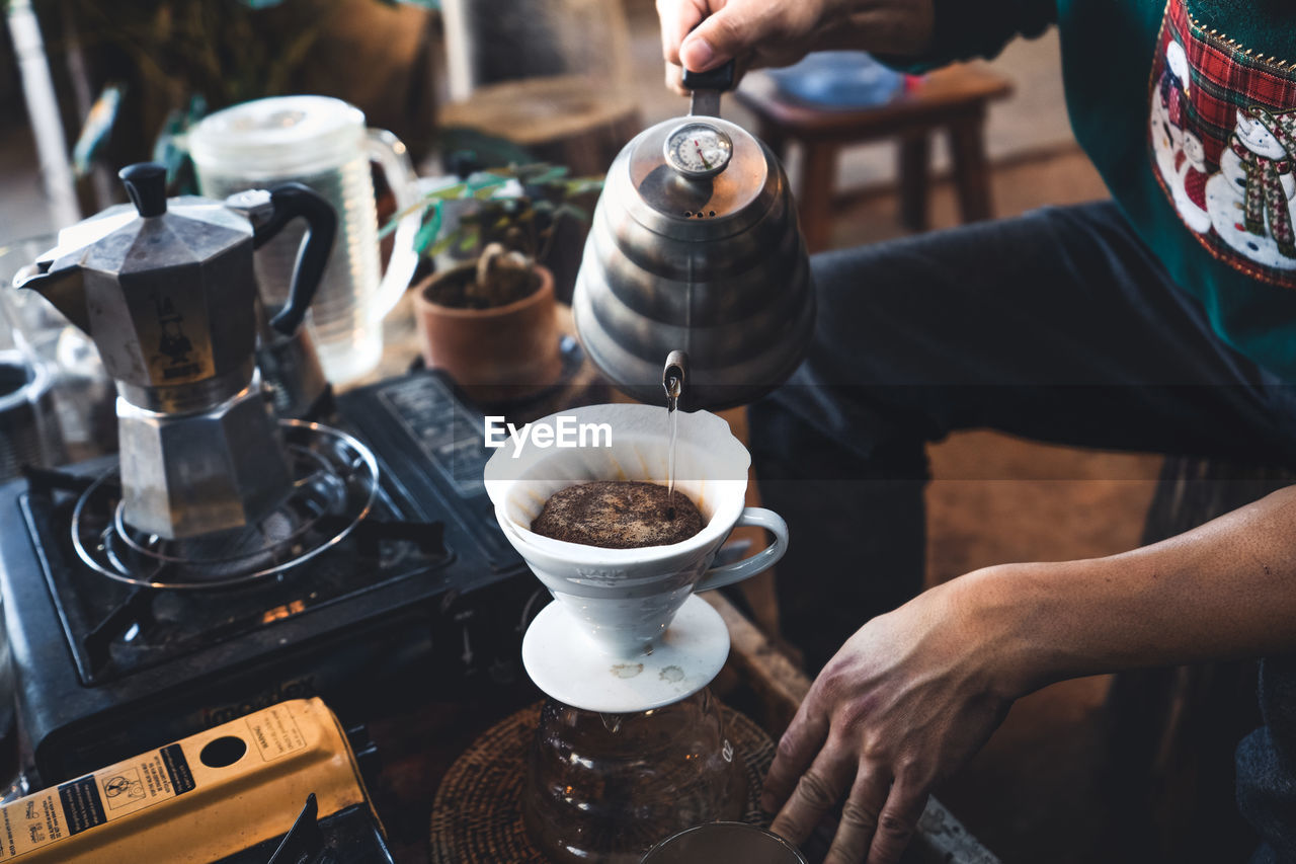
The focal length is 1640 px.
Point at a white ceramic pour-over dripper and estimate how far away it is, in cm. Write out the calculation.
Position in the image: (629, 590)
Edge pixels: (616, 711), (642, 405)
Apparent size = √((642 − 616)² + (711 − 405)²) = 307 px
Physical size ≈ 13.6 cm
Distance from the camera = focal length × physical size / apparent size = 1640 × 13.6 / 307 = 72.7 cm
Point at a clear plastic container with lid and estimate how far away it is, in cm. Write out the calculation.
Position in the image: (346, 184)
Edge pixels: (263, 98), (380, 356)
Apparent size = √((380 − 263)² + (356 − 98)²) = 283 px
Physical size ≈ 18.2 cm
Distance from the camera = focal length × physical size / apparent size = 1640 × 18.2 / 283 = 105.5 cm
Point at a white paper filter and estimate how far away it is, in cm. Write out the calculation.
Position in the image: (624, 460)
Edge pixels: (486, 485), (750, 460)
Apparent size = √((750 − 486)² + (485 − 460)²) = 265 px
Physical size ≈ 11.8 cm
Distance from the camera = focal length × physical size / apparent size = 1640 × 11.8 / 265 = 73.0 cm
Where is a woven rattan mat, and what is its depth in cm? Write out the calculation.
Position in the image: (503, 775)
Edge pixels: (433, 811), (773, 747)
Apparent size = √((773 − 433)² + (811 − 747)²) = 346 px
Physical size ≈ 17.2 cm
Distance from the camera = focal length × physical size / apparent size = 1640 × 17.2 / 346 = 81.5 cm
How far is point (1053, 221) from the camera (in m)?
1.062
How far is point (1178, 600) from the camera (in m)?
0.749
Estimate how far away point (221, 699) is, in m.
0.804
